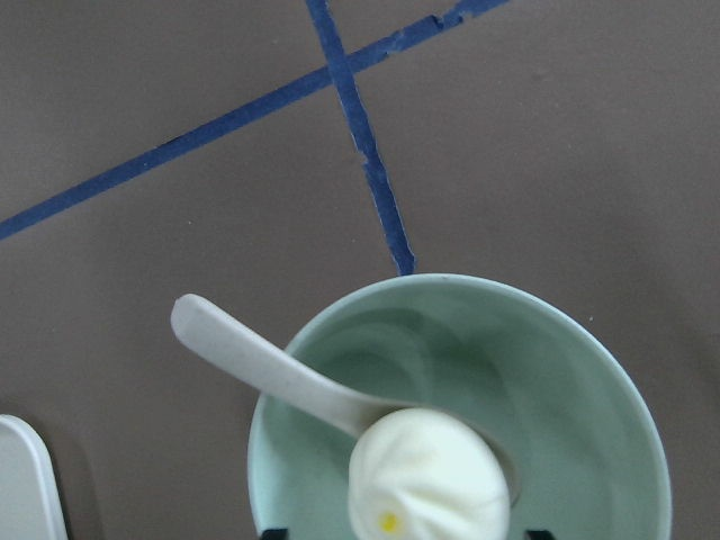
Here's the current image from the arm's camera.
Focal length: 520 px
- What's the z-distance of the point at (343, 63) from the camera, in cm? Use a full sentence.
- The point at (343, 63) appears at a camera distance of 24.5 cm.
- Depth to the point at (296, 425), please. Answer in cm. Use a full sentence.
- Relative to the camera, the point at (296, 425) sits at a depth of 19.9 cm.
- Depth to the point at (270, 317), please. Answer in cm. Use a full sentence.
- As far as I can tell, the point at (270, 317) is 25.0 cm from the camera.
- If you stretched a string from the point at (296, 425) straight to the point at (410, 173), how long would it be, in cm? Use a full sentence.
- Going straight from the point at (296, 425) to the point at (410, 173) covers 11.8 cm.
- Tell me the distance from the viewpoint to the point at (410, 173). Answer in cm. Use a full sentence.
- The depth of the point at (410, 173) is 23.4 cm.
